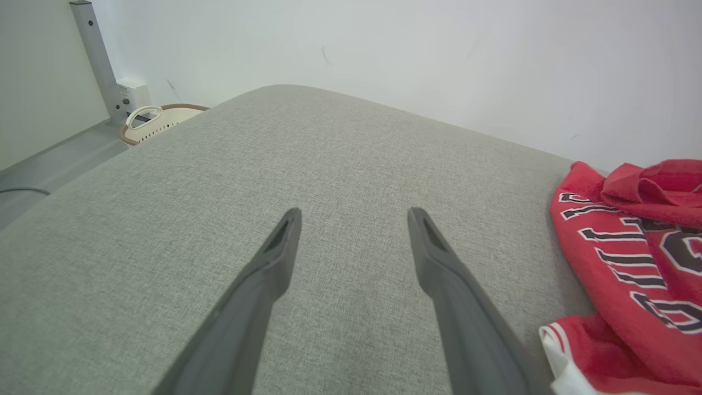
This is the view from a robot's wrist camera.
Report the depth value at the jersey at pixel <630, 264>.
[A] 31 cm
[B] 17 cm
B
what is distance of pixel <201, 73> to the camera
[A] 67 cm
[B] 31 cm
[C] 14 cm
A
What's nearer the camera in this picture, pixel <611, 149> or pixel <571, 315>?
[A] pixel <611, 149>
[B] pixel <571, 315>
B
